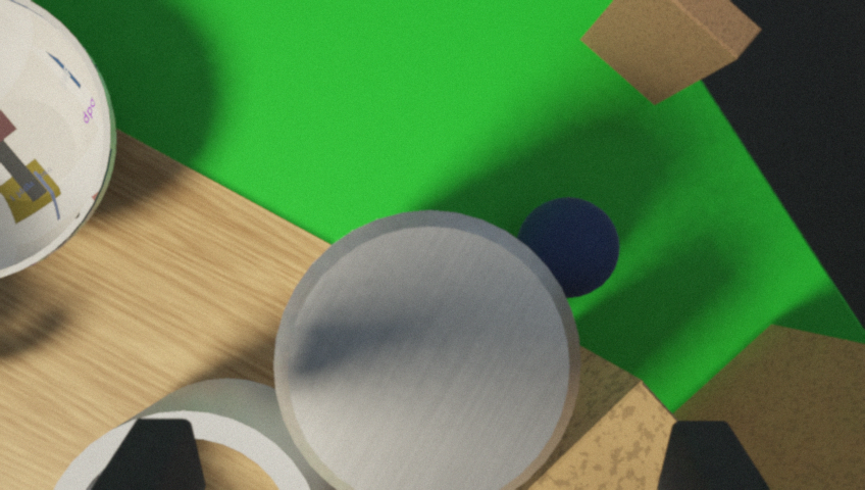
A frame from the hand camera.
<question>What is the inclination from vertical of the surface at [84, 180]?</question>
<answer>50°</answer>
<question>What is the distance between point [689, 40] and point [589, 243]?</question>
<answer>8 centimetres</answer>
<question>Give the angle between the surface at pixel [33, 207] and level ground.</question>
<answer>35°</answer>
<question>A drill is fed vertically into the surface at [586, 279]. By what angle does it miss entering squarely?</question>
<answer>38°</answer>
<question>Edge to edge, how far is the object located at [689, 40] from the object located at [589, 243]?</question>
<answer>6 centimetres</answer>
